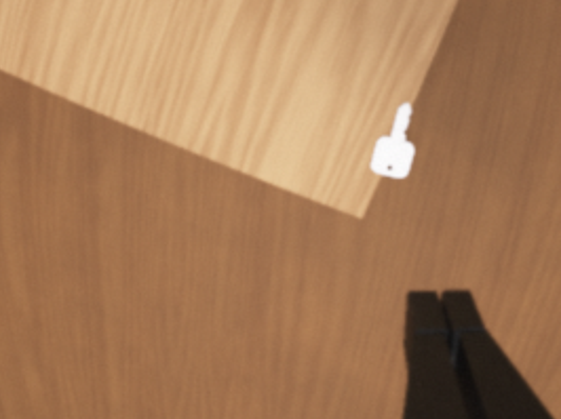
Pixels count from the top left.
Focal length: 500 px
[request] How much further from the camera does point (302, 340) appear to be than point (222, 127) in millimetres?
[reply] 43 mm
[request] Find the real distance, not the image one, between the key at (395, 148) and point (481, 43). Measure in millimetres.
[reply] 71 mm
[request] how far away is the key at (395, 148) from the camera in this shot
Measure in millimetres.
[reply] 251 mm
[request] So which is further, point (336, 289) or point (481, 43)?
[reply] Point (336, 289)
